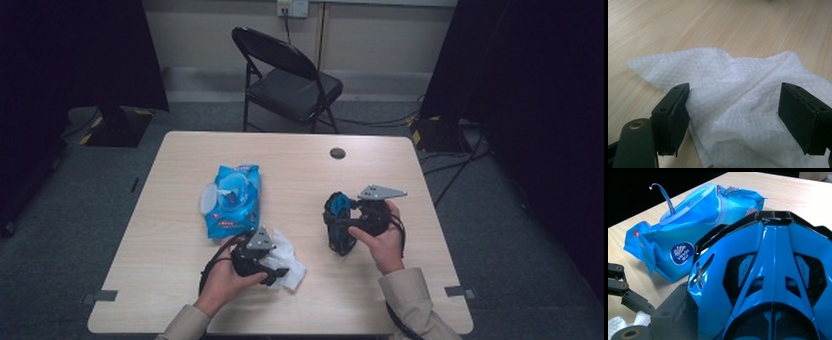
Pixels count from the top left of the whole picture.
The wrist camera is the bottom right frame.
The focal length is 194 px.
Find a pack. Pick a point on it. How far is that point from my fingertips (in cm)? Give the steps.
Where the fingertips would meet: at (763, 293), depth ~ 11.2 cm
Pack: at (694, 229), depth ~ 25.9 cm
Ahead = object depth - fingertip depth = 25.9 - 11.2 = 14.7 cm
Right of the fingertips ~ -8.1 cm
Down from the fingertips ~ -7.5 cm
Total distance = sqrt(ahead**2 + right**2 + down**2) = sqrt(14.7**2 + (-8.1)**2 + (-7.5)**2) = 18.4 cm
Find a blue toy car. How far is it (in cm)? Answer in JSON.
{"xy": [774, 302], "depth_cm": 6.2}
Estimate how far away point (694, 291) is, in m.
0.069
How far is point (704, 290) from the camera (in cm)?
6.6
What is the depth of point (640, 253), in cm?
28.6
